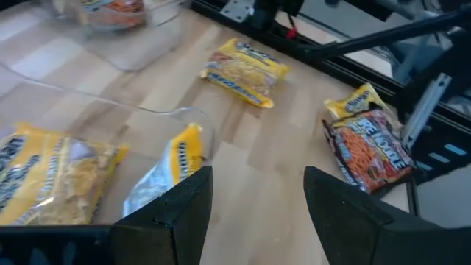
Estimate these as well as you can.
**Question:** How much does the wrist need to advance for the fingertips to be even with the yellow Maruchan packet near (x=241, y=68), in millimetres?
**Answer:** Around 318 mm

